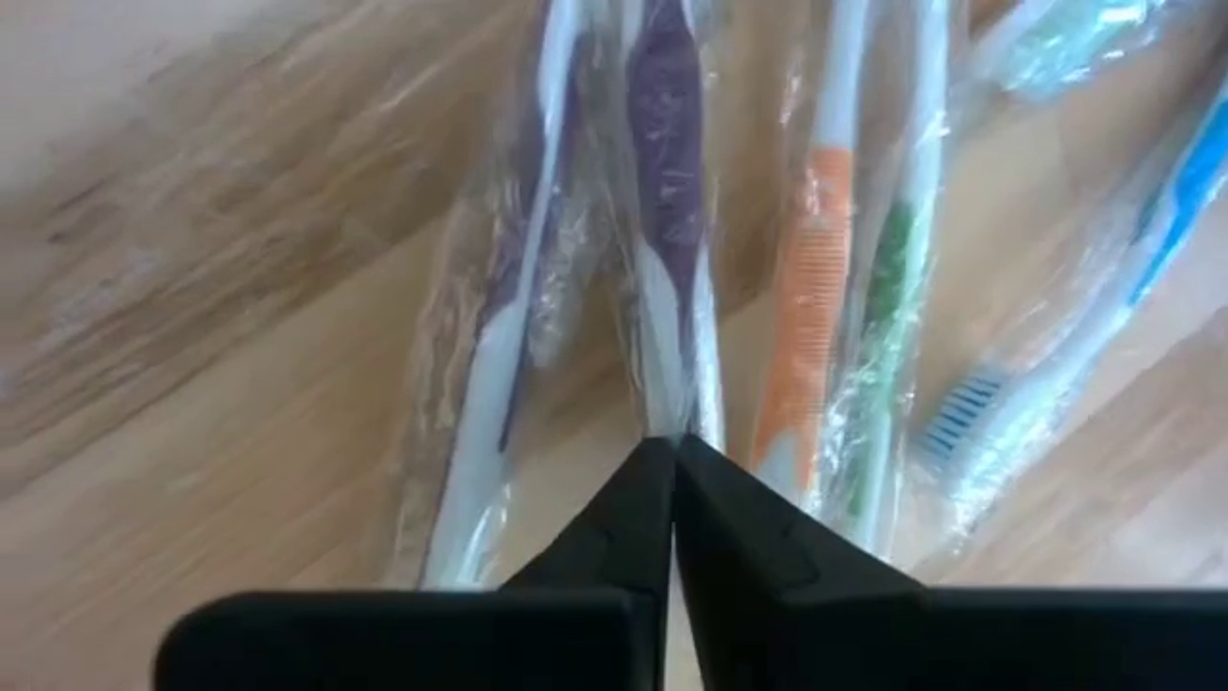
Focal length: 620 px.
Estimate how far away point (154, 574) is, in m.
0.09
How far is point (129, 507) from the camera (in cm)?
8.9
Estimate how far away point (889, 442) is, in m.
0.13
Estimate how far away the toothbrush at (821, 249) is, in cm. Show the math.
Real size ≈ 1.2 cm
Endpoints: (784, 244), (849, 254)
Size in the image = √((849 - 784)² + (254 - 244)²) = 66 px
Distance from the camera = focal length · real size / size in the image = 620 · 1.2 / 66 = 11.3 cm
